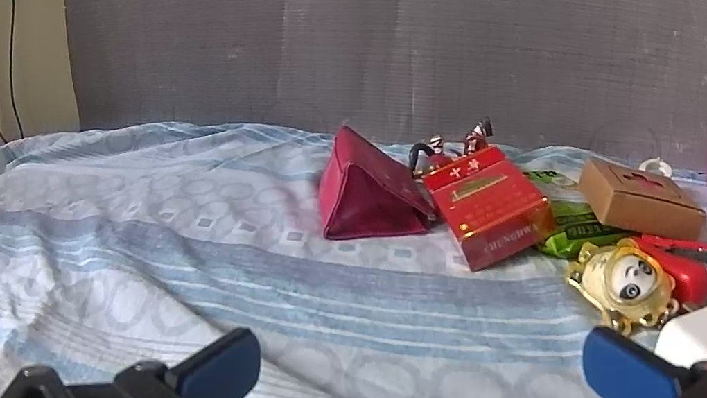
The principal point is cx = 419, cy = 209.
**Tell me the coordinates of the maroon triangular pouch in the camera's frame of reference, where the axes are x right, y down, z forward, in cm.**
[-3.7, -1.0, 30.9]

